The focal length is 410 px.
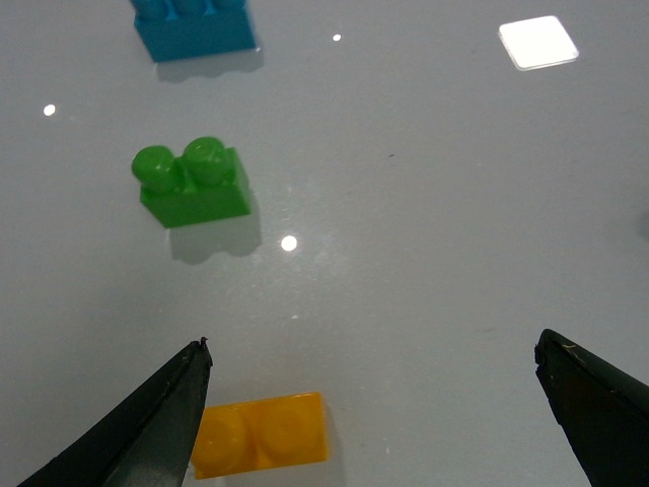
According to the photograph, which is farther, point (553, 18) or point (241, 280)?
point (553, 18)

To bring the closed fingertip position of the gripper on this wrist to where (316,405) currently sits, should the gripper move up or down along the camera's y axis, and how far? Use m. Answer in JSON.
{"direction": "down", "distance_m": 0.052}

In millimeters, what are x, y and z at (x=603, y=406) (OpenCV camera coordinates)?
(55, 31, 78)

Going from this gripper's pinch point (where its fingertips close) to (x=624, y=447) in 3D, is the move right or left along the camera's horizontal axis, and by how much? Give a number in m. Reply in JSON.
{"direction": "right", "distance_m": 0.047}

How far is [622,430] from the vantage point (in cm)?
7.5

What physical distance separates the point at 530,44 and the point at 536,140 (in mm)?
109

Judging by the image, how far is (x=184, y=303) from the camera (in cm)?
27.0

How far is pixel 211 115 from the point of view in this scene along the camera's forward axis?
34.1 centimetres

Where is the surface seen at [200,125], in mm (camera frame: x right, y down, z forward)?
(-103, -103, 336)

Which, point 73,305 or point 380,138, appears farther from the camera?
point 380,138

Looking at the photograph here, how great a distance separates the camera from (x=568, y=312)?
0.817 feet

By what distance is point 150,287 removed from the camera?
0.277m

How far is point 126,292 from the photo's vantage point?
277 mm

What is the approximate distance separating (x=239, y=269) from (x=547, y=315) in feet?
0.656

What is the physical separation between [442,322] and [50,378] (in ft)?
0.826

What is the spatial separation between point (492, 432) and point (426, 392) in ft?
0.133

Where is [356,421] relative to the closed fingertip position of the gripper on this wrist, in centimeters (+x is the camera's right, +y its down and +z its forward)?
(0.9, 7.7, 12.9)

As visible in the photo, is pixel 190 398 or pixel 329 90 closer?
pixel 190 398

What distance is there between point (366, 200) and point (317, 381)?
0.429 feet

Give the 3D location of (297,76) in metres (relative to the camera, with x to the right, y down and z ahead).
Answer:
(-0.024, -0.152, 0.356)

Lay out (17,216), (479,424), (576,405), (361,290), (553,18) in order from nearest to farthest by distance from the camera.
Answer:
1. (576,405)
2. (479,424)
3. (361,290)
4. (17,216)
5. (553,18)

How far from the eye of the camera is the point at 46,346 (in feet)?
0.871

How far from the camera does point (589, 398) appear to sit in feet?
0.268

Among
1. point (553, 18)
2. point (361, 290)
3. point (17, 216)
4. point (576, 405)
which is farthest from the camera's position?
point (553, 18)

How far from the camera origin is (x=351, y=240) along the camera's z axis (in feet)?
0.922

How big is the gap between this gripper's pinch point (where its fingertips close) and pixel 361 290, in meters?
0.164

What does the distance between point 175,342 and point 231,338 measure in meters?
0.037
